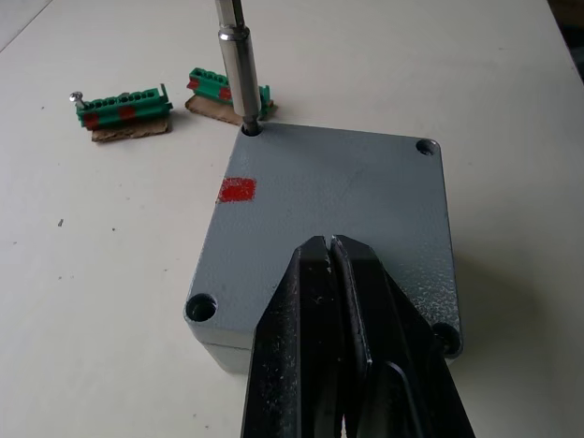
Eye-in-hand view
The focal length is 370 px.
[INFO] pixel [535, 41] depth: 27.2 cm
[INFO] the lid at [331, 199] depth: 11.4 cm
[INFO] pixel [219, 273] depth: 10.4 cm
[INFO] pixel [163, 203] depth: 18.6 cm
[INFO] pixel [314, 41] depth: 26.5 cm
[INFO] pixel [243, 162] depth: 12.6 cm
